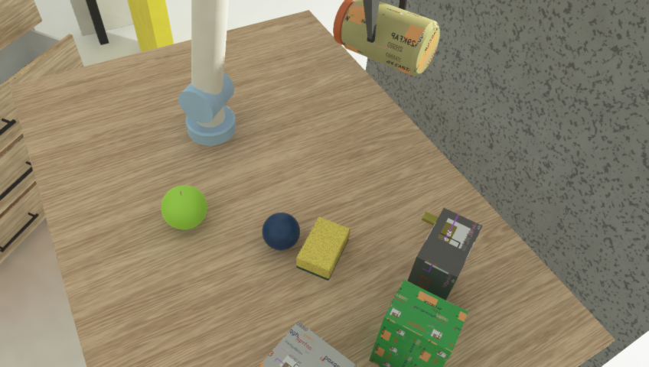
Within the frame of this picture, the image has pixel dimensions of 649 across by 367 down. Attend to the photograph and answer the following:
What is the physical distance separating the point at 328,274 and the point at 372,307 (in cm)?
9.0

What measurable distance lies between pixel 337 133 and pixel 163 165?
0.37 metres

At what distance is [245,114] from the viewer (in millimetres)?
1131

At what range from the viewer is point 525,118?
1167mm

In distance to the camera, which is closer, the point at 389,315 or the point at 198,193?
the point at 389,315

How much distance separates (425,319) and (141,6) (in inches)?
72.77

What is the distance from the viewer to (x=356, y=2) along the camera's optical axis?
745 millimetres

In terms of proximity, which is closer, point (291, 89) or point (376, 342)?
point (376, 342)

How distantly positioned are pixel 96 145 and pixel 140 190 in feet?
0.52

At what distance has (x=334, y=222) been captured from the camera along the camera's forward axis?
91.6 cm

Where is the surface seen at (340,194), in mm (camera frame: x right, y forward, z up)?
(32, 1003, -22)

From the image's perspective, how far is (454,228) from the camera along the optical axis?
75.9 cm

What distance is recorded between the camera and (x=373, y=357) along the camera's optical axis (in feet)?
2.56

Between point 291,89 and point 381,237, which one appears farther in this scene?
point 291,89

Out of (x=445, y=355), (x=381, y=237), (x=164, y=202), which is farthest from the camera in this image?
(x=381, y=237)

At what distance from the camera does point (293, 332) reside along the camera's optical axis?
2.423ft

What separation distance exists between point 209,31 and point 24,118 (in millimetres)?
504

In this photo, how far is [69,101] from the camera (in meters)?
1.12

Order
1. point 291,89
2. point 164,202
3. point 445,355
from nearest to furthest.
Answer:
point 445,355
point 164,202
point 291,89

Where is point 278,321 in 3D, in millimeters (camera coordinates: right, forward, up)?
(-73, 827, -223)

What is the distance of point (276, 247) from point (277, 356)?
211mm

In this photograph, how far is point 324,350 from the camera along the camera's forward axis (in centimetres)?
72.4

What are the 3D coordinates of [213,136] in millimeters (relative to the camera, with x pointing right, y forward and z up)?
(-225, 1041, 96)
